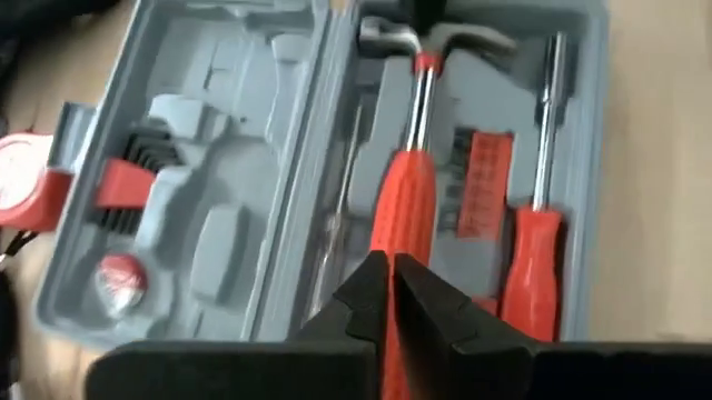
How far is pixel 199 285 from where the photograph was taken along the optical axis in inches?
6.88

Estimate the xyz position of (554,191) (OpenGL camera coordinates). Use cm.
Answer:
(8.2, 0.5, -15.0)

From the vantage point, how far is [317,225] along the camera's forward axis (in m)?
0.166

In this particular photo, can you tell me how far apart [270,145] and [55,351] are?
0.552ft

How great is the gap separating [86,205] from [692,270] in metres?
0.296

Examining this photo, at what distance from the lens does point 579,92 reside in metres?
0.158

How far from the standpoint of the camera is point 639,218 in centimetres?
15.6

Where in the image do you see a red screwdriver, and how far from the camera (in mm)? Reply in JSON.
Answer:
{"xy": [533, 256], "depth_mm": 142}

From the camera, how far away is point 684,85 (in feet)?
0.535

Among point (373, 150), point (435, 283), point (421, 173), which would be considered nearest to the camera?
point (435, 283)

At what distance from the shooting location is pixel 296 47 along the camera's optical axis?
0.660 feet

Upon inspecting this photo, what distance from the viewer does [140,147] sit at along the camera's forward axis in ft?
0.672

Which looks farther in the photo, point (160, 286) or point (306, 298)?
point (160, 286)

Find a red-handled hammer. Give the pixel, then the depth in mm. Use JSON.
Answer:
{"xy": [406, 200], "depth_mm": 135}

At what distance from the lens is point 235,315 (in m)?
0.175

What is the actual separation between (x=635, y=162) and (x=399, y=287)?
14.0 cm

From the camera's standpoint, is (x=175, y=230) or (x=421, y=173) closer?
(x=421, y=173)

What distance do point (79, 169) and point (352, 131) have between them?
155mm

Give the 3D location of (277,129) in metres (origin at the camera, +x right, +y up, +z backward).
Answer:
(-0.043, 0.040, -0.192)
